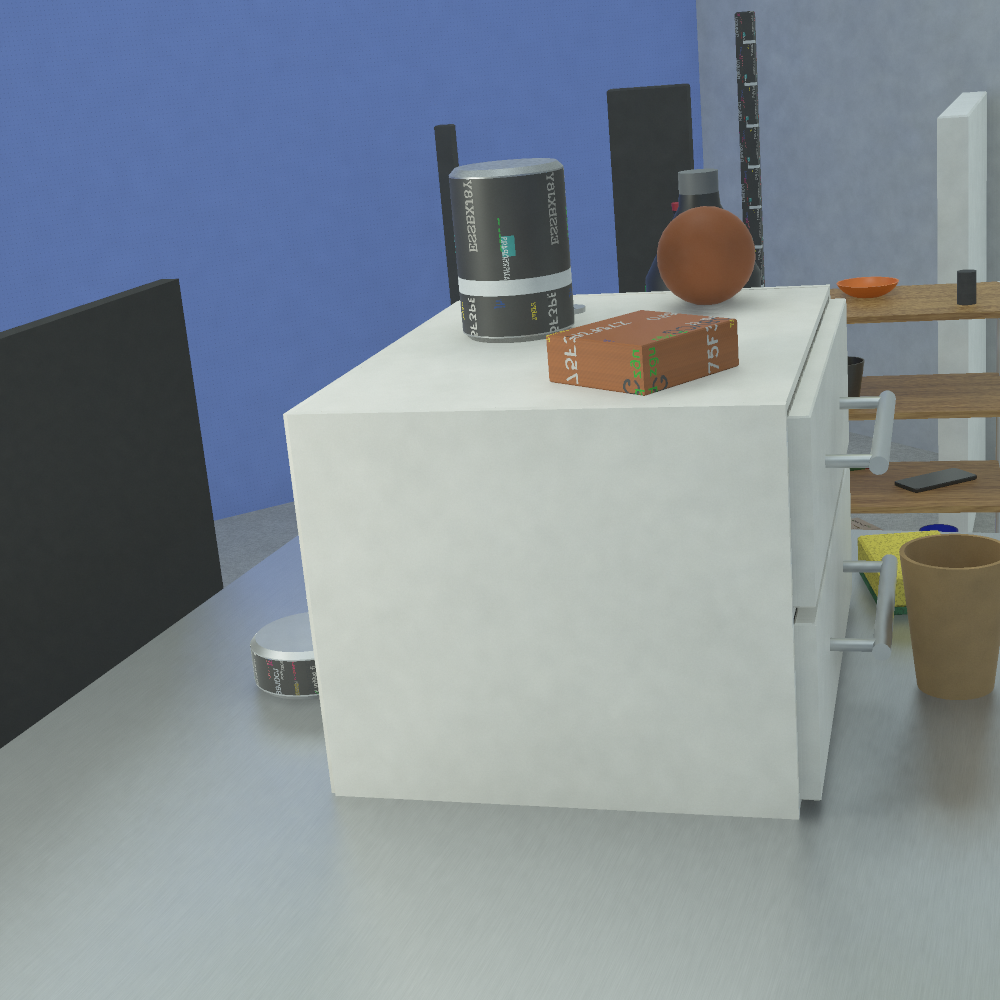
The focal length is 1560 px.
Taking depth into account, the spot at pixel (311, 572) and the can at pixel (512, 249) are 25 centimetres apart.
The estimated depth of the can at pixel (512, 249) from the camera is 98 centimetres.
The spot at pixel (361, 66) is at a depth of 445 centimetres.
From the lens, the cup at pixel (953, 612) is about 96 centimetres away.
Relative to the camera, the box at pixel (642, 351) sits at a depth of 83 centimetres.
